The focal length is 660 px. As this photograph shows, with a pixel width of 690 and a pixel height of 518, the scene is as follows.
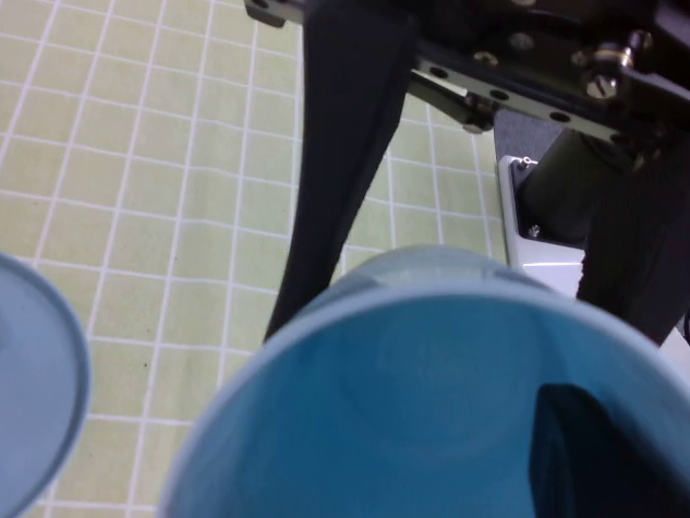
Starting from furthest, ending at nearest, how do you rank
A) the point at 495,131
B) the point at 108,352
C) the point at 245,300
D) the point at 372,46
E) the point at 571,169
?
the point at 495,131, the point at 571,169, the point at 245,300, the point at 108,352, the point at 372,46

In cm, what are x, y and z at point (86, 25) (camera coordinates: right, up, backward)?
(-21.6, 19.6, -56.4)

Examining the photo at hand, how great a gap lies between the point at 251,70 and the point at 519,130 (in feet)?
0.855

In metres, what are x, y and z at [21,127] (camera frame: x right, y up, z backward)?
(-0.234, 0.095, -0.486)

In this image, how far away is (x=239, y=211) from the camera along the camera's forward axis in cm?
49.5

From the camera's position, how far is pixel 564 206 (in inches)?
21.09

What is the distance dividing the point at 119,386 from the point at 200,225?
13.3 cm

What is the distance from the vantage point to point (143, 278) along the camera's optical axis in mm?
442

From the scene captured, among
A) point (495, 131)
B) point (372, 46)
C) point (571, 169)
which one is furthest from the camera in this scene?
point (495, 131)

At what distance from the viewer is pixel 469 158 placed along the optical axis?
0.601 meters

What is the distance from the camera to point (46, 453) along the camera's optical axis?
0.362 meters

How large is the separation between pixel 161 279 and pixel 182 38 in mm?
252

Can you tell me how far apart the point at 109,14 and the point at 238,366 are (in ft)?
1.140

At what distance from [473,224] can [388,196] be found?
7.6 cm

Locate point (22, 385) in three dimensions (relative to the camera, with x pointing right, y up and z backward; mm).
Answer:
(-183, -72, -379)

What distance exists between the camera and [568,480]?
0.294 ft

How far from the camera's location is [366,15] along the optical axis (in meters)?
0.122

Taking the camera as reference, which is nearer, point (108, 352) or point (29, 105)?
point (108, 352)

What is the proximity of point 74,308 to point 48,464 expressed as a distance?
0.099 metres

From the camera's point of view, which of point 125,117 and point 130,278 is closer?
point 130,278

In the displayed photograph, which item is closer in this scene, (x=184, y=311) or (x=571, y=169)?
(x=184, y=311)

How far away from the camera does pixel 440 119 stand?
622 mm

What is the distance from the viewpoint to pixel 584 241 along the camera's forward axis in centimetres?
57.2
